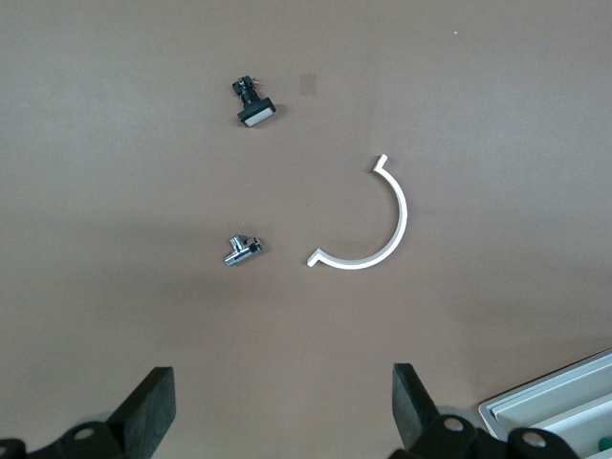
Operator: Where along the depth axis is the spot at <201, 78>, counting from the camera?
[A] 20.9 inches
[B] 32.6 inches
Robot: [A]
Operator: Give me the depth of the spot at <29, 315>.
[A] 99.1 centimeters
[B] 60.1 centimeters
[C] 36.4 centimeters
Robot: [B]
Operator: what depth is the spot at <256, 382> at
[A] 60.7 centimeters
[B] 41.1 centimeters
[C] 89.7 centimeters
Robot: [A]
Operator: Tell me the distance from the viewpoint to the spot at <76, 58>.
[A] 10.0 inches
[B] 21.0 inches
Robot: [B]
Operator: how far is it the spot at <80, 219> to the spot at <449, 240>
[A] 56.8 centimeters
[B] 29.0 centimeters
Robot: [A]
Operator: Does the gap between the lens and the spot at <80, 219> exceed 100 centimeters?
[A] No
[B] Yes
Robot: [A]
